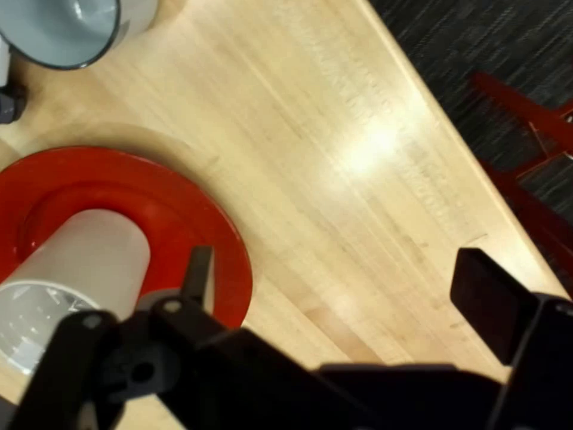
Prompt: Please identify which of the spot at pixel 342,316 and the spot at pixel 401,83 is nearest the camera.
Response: the spot at pixel 401,83

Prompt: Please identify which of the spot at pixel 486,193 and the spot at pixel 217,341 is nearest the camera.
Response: the spot at pixel 217,341

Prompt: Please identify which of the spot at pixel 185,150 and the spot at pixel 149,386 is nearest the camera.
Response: the spot at pixel 149,386

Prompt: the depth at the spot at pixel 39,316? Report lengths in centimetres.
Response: ~33.3 centimetres

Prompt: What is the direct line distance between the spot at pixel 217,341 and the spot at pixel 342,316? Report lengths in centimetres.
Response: ~36.9 centimetres

